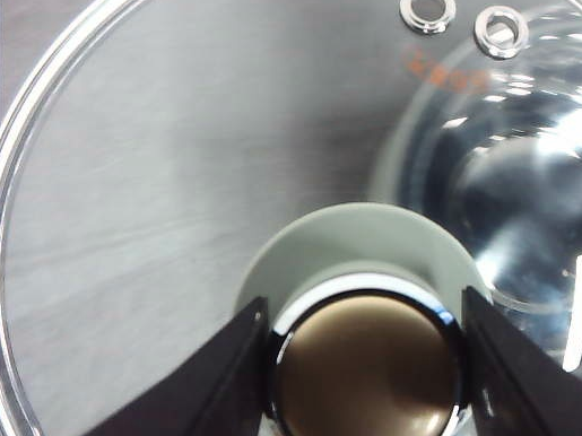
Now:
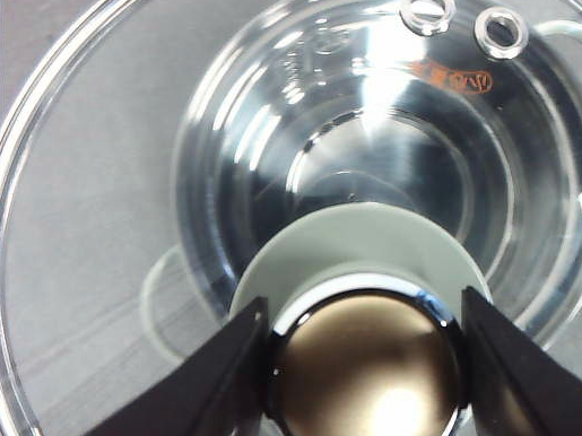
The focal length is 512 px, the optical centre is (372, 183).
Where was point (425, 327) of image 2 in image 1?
moved
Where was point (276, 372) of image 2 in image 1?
on the gripper
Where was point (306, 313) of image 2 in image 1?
moved
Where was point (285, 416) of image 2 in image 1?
on the gripper
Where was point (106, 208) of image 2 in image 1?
[266, 151]
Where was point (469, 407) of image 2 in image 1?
on the gripper
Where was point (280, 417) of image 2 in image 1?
on the gripper
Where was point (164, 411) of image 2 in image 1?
on the gripper
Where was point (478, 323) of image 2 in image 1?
on the gripper
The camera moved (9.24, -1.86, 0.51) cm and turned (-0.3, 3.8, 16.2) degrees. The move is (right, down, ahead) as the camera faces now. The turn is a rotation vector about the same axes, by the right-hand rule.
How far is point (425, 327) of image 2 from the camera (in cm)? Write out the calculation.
Same point in image 1: it moved, so can't triangulate
Depth by eye ≈ 8.6 cm
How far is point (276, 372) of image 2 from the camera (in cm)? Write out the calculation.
Same point in image 1: it moves with the camera, so can't triangulate
Depth by eye ≈ 8.6 cm
